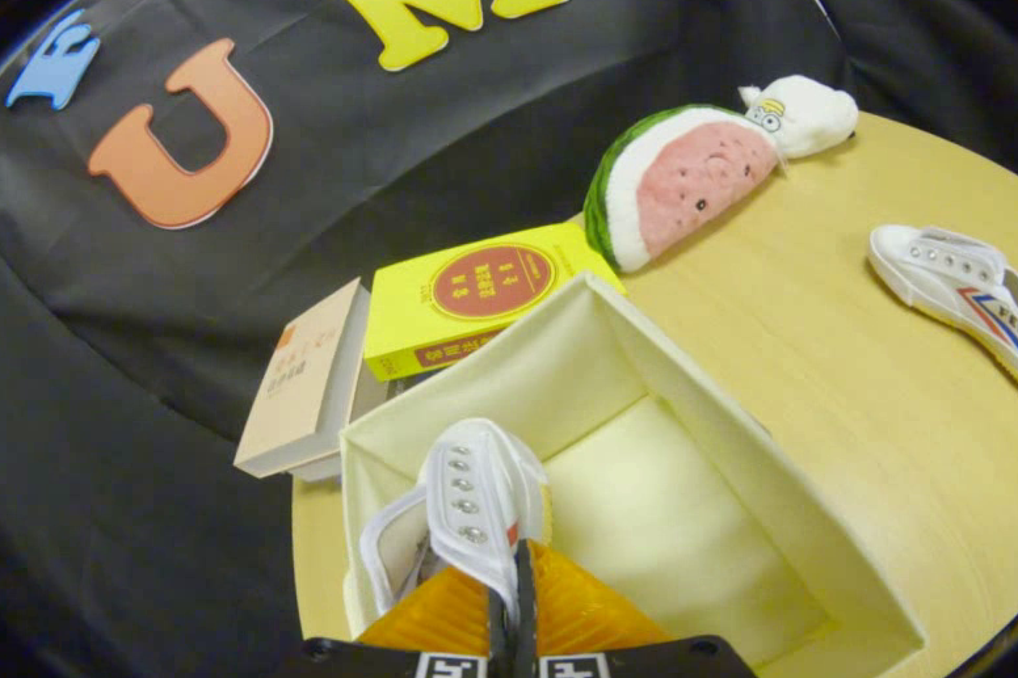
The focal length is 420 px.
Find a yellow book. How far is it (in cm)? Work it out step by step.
Pixel: (449, 297)
Endpoints: (367, 330), (605, 260)
Apparent size = sqrt((605 - 367)**2 + (330 - 260)**2) = 248 px
Real size ~ 26.5 cm
Depth = focal length * real size / apparent size = 420 * 26.5 / 248 = 44.9 cm
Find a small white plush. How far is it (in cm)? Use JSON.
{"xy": [804, 109], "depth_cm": 37.5}
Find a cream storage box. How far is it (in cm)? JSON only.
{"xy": [694, 519], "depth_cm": 25.2}
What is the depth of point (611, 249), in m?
0.44
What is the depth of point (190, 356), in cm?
62.5
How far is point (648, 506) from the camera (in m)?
0.27
